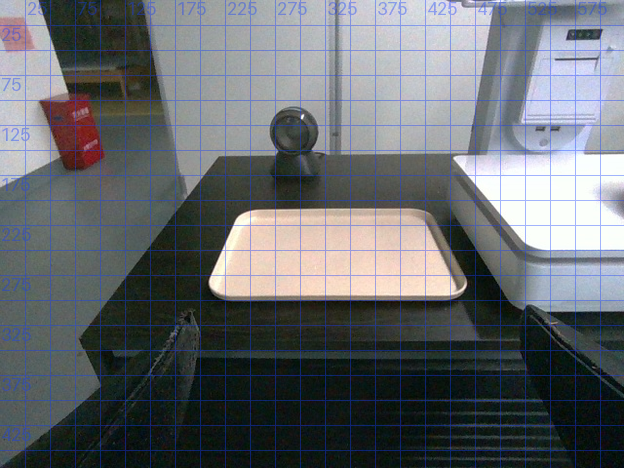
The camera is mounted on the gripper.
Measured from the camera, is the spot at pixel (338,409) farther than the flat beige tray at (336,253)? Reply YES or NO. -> NO.
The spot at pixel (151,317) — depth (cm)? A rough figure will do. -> 43
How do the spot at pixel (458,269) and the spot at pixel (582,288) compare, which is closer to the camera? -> spot at pixel (582,288)
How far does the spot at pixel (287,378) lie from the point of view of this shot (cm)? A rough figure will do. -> 41
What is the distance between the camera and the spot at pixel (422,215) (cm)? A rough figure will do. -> 60
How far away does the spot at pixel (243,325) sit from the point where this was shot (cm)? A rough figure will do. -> 41
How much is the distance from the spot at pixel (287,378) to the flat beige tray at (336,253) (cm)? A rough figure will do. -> 18
